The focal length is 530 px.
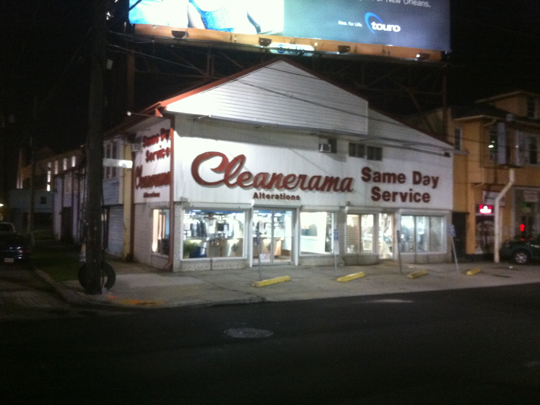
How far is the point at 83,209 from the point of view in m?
23.7

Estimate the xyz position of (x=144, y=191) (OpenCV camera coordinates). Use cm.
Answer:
(-489, -44, 2052)

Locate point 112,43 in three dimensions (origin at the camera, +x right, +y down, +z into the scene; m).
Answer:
(-7.20, -7.28, 24.08)

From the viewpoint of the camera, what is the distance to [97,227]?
1299cm

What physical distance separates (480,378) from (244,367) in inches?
123

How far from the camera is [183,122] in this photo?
1785 cm

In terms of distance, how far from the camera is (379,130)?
72.1 ft

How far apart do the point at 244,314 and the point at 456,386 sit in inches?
228

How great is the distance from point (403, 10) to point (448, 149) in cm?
861

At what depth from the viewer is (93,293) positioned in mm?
13096

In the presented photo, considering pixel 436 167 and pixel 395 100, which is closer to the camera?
pixel 436 167

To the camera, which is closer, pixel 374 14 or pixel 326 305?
pixel 326 305

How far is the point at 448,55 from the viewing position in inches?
1081

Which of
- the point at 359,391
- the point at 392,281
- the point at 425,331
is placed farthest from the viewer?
the point at 392,281

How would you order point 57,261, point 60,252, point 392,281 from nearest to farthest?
1. point 392,281
2. point 57,261
3. point 60,252

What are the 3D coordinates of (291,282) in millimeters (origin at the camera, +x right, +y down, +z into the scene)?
(664, 2514, 16484)

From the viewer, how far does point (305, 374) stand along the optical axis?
693cm

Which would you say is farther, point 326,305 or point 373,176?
point 373,176

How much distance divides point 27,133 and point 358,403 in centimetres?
3454

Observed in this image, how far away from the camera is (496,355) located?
805cm

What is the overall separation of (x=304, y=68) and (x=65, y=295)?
1186 centimetres

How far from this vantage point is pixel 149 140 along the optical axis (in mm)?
20112

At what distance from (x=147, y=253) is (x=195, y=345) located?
12.0 m
